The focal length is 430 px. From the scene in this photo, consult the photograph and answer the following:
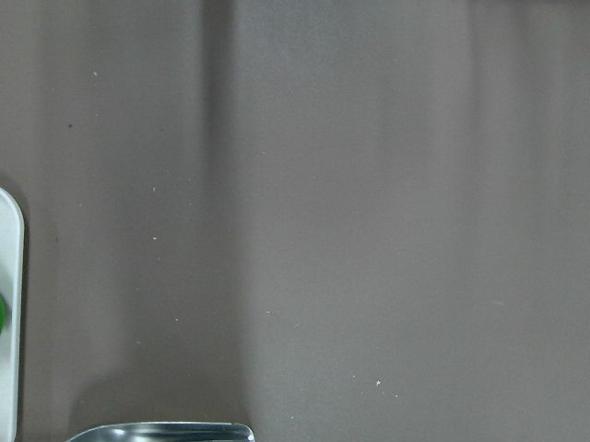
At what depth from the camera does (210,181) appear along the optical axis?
0.32m

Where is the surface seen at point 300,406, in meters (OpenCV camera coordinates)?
(0.004, 0.144, 0.329)

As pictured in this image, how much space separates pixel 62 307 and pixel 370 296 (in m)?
0.24

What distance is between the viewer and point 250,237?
1.064 ft

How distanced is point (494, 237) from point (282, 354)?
18.5 centimetres

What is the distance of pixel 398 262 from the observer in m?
0.33

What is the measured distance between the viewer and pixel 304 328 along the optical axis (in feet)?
1.07

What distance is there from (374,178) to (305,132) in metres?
0.06

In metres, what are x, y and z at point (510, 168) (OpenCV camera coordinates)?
(0.162, -0.038, 0.323)

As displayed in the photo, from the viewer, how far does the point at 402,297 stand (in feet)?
1.07

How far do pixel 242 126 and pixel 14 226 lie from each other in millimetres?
188

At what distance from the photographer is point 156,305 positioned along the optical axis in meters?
0.33

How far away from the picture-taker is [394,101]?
0.32 metres

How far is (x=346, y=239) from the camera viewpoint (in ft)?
1.06

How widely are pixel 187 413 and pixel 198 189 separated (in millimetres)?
174

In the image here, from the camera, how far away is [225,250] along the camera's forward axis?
0.33 m

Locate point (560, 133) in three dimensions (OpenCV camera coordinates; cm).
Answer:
(20.0, -6.5, 32.2)

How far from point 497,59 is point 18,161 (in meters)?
0.37
